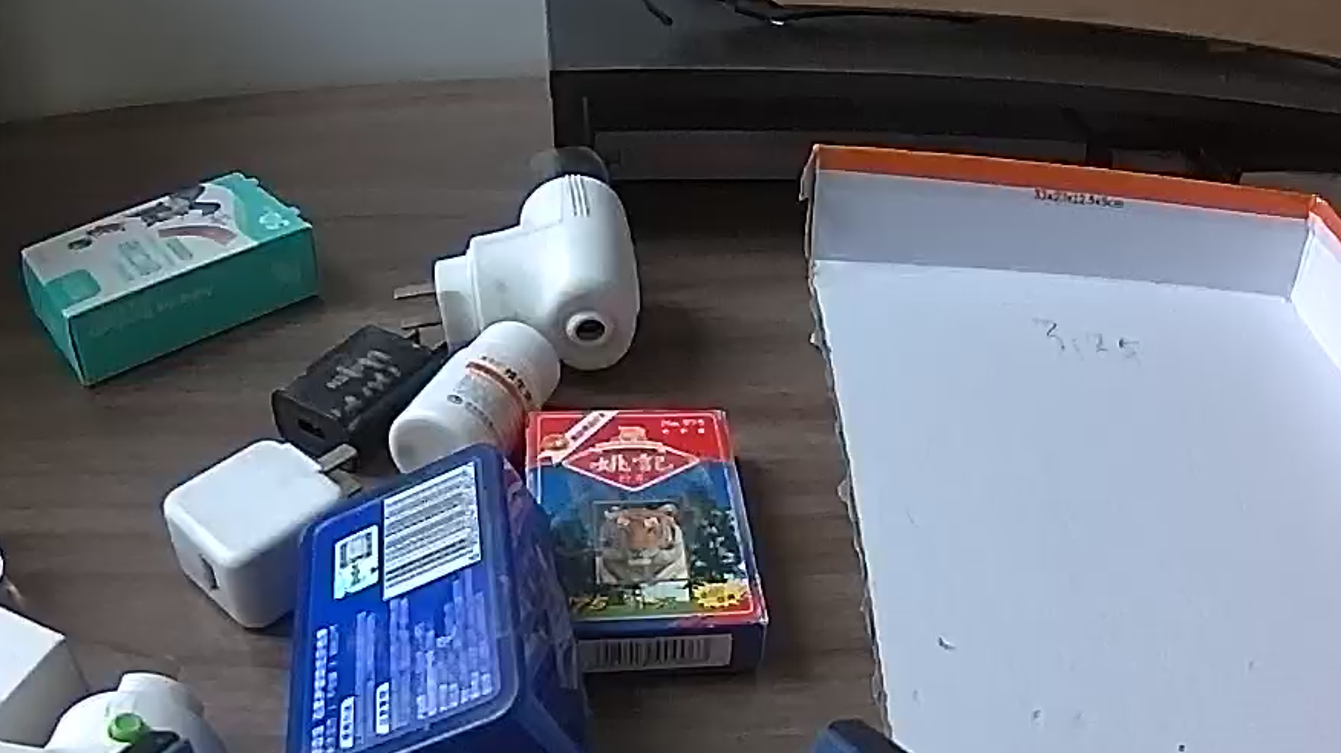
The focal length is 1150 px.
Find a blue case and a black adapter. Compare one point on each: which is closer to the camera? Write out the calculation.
Blue case: pixel (426, 651), depth ≈ 23.9 cm
Black adapter: pixel (352, 386), depth ≈ 35.5 cm
Depths: 23.9 < 35.5
Answer: blue case
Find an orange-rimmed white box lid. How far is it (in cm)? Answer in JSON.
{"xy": [1167, 501], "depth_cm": 31.8}
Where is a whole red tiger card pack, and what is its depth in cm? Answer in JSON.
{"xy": [643, 537], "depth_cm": 29.8}
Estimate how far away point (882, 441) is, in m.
0.349
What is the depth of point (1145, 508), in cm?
31.6
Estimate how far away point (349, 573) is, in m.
0.270
